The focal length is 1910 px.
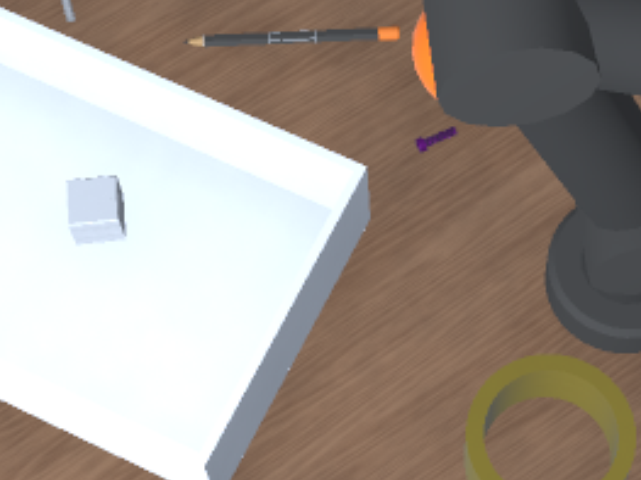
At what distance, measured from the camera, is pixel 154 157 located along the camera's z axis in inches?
47.24

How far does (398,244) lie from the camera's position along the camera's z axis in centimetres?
117.1

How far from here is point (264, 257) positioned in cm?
116.9

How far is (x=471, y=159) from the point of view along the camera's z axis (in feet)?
3.910

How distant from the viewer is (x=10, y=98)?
122.1 cm
